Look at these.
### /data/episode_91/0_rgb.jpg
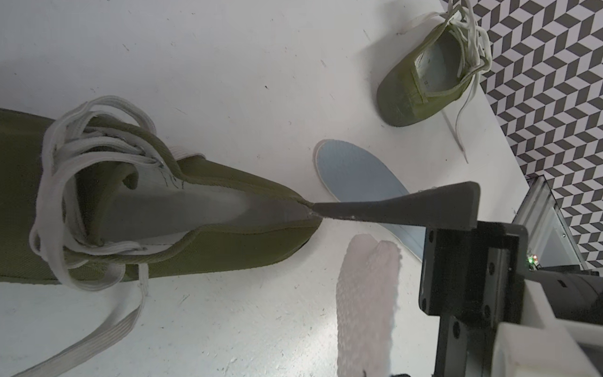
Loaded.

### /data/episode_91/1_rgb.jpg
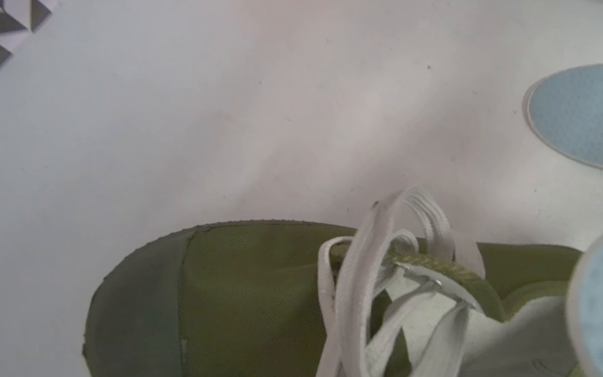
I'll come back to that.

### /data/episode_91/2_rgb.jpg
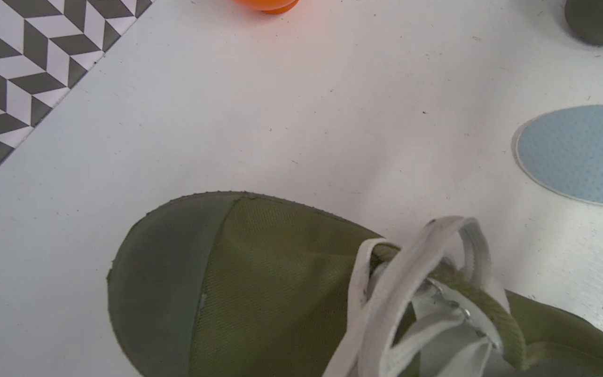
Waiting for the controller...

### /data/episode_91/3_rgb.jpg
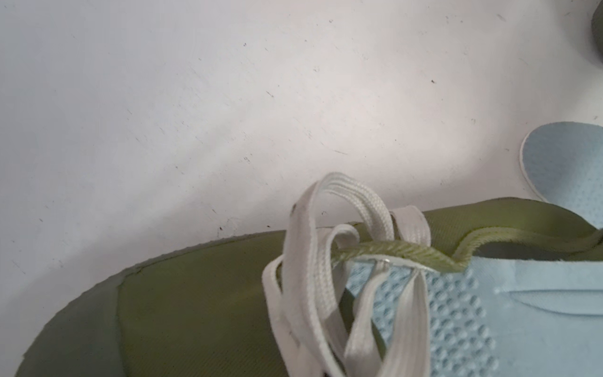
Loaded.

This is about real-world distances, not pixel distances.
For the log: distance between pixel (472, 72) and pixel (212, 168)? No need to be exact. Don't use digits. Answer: twenty centimetres
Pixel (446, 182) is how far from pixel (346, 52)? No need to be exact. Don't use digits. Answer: eleven centimetres
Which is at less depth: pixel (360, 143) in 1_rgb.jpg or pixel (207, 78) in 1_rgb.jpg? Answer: pixel (360, 143) in 1_rgb.jpg
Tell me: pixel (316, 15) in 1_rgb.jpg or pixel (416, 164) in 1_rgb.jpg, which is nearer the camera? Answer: pixel (416, 164) in 1_rgb.jpg
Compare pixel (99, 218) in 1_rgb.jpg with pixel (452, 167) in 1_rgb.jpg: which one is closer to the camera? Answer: pixel (452, 167) in 1_rgb.jpg
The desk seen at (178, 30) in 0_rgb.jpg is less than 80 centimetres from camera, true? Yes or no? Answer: yes
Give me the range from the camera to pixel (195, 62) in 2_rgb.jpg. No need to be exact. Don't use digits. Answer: thirty-three centimetres
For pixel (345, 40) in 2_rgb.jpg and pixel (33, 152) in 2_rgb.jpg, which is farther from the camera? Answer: pixel (33, 152) in 2_rgb.jpg
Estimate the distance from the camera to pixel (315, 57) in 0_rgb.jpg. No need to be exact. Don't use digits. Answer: forty-one centimetres
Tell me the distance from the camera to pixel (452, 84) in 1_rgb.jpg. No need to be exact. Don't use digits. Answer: twenty-three centimetres
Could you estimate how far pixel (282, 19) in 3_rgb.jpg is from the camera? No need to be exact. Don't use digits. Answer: twenty-four centimetres
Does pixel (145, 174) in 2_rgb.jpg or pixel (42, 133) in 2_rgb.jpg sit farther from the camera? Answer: pixel (42, 133) in 2_rgb.jpg
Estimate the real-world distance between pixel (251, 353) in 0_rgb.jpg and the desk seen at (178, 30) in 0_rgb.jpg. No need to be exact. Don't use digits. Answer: thirty centimetres
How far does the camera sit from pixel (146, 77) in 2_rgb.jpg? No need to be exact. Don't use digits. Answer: thirty-four centimetres
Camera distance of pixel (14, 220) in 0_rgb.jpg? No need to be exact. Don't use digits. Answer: twenty-one centimetres
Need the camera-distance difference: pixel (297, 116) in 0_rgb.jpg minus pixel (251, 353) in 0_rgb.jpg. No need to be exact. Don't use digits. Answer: eight centimetres
